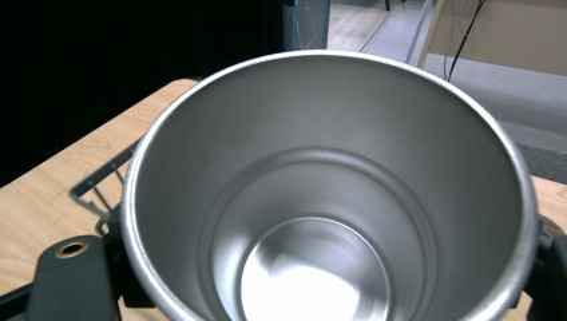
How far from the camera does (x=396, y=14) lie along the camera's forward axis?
2593mm

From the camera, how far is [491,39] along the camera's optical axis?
4.135 ft

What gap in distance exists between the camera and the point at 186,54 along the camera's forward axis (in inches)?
51.19

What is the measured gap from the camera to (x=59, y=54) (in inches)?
35.05

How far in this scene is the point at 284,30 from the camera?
1.345 metres

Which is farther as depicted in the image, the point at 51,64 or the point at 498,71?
the point at 498,71

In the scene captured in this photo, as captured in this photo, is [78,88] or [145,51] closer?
[78,88]

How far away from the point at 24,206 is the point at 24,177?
0.185 feet

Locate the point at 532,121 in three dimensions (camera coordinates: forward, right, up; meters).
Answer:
(1.497, 1.297, 0.203)

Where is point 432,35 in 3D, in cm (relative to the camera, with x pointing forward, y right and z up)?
(135.6, 70.3, 58.6)

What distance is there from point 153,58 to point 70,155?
3.072ft

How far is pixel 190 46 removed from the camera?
1.281 metres

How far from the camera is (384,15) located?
2.584 meters

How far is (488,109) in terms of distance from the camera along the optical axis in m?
1.578

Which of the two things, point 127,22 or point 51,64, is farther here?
point 127,22

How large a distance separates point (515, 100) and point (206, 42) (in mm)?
1707

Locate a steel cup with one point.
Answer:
(328, 194)

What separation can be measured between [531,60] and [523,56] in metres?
0.036
